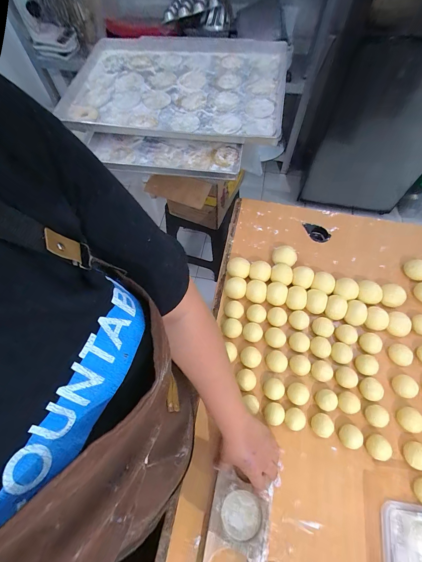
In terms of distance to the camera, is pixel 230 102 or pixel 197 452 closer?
pixel 197 452

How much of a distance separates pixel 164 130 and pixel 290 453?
31.63 inches

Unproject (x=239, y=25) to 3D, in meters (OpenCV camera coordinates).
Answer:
(0.138, -1.240, 1.254)

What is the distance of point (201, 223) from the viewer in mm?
1030

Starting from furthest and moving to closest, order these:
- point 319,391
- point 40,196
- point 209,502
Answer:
point 319,391 → point 209,502 → point 40,196

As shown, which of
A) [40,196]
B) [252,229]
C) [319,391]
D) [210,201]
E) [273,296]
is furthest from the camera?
[210,201]

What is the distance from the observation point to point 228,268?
2.106 ft

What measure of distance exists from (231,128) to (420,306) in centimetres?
64.5

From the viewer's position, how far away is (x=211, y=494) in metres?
0.47

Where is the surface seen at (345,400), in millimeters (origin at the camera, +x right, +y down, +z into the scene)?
(268, 239, 516)

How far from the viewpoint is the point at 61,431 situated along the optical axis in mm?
163

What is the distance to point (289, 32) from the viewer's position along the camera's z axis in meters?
1.02

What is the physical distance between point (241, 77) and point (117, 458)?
3.118ft

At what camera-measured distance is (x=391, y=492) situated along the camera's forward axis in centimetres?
45.7

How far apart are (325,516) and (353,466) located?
9.7cm

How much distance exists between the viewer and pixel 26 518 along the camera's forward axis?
134mm

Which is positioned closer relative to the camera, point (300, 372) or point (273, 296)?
point (300, 372)

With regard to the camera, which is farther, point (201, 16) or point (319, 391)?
point (201, 16)

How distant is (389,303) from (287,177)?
1.46 metres

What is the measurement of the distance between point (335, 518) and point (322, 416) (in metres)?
0.16

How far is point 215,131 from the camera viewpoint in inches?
26.58

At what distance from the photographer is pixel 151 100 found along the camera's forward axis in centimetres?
73.5

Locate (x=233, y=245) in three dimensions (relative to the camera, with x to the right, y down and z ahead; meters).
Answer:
(0.060, -0.096, 0.702)
